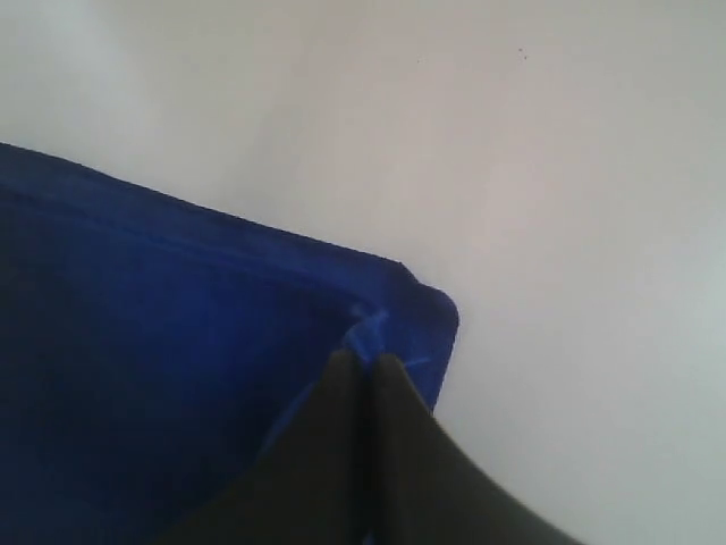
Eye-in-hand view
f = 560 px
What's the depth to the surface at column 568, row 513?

0.233 meters

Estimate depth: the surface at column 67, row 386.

0.271 meters

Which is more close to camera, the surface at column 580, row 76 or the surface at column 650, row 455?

The surface at column 650, row 455

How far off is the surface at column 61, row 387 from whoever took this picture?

0.271 meters

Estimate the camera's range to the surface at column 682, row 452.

0.239 meters

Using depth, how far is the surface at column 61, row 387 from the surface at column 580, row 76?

0.322 meters

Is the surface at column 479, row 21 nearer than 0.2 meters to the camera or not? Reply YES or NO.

NO

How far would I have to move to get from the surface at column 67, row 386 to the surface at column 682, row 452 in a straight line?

0.279 meters

